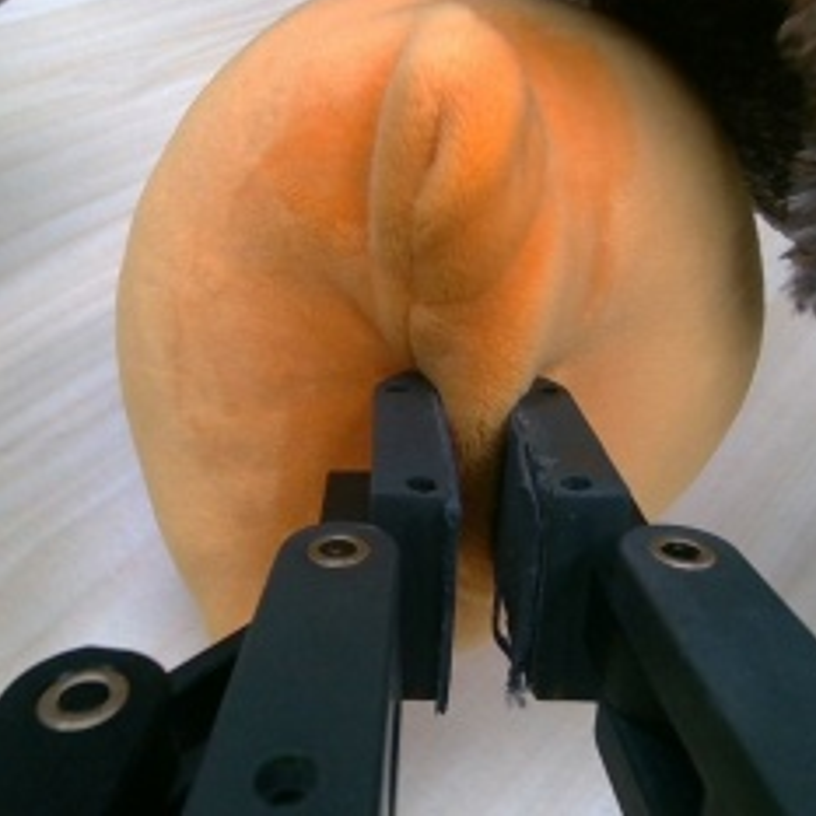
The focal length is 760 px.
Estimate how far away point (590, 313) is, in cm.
9.9
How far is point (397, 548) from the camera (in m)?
0.071
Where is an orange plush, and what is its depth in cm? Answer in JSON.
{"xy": [443, 201], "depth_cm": 8.4}
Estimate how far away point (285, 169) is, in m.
0.091
